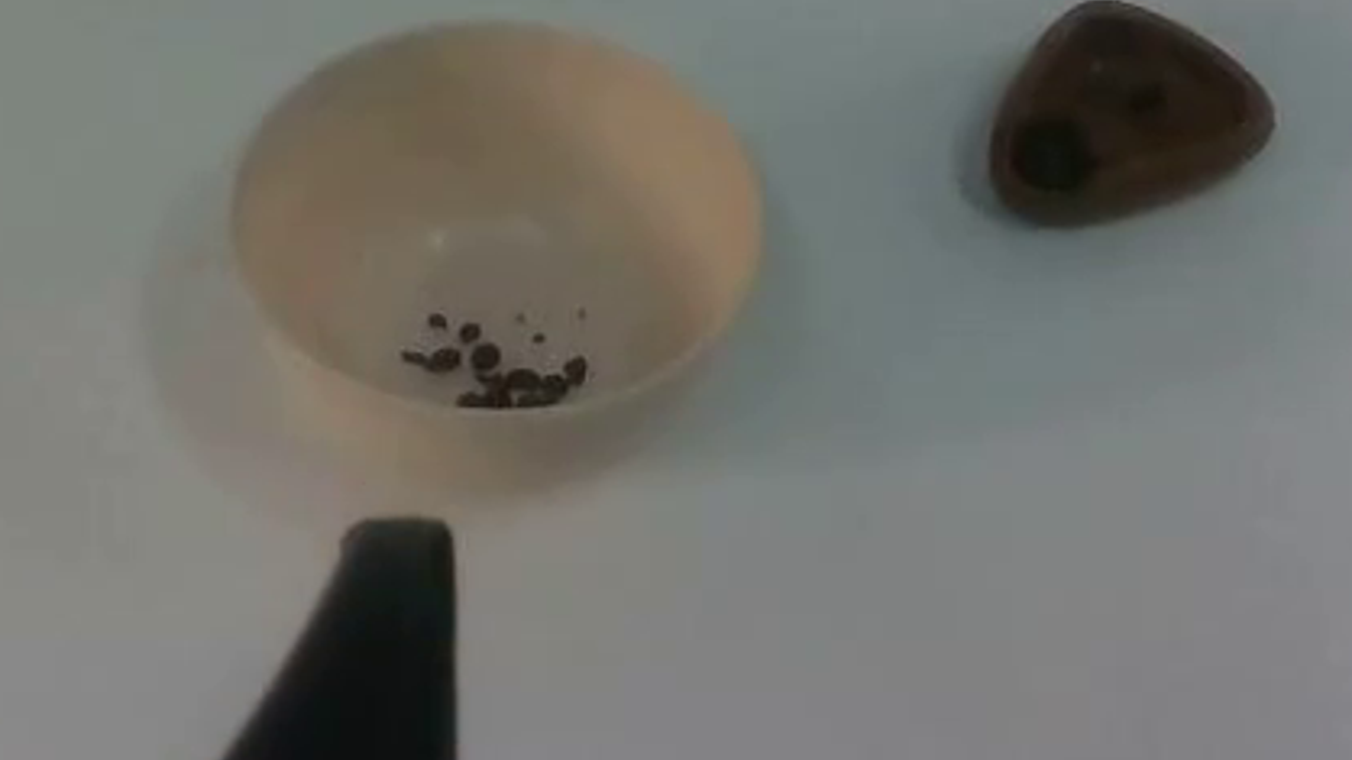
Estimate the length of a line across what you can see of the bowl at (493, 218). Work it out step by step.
Actual size ≈ 14.3 cm
Opposite edges: (234, 226), (761, 226)
Size in pixels = 761 - 234 = 527 px
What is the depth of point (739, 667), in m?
0.511
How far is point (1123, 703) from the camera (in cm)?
50.4
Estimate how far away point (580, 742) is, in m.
0.497
